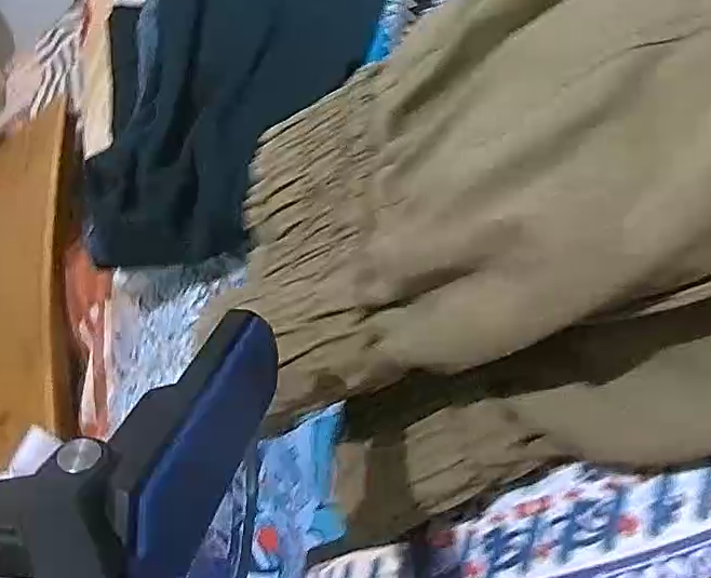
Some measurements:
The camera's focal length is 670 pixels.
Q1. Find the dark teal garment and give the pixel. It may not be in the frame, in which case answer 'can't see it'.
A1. x=239, y=45

